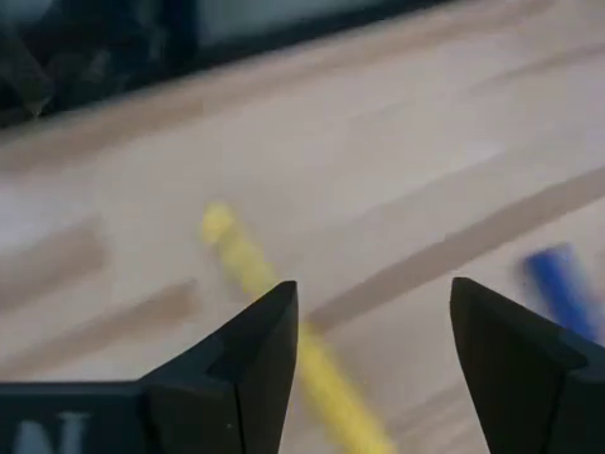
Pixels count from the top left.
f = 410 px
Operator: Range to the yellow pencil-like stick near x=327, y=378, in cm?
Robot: Around 16.9 centimetres.
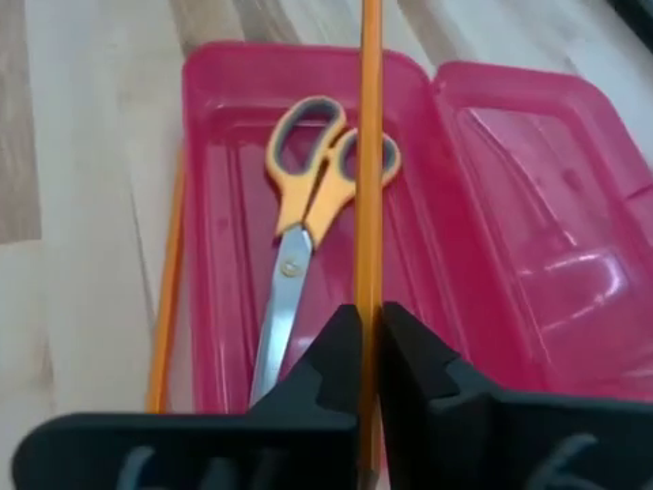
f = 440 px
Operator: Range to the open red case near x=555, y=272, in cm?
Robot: Around 28.4 centimetres.
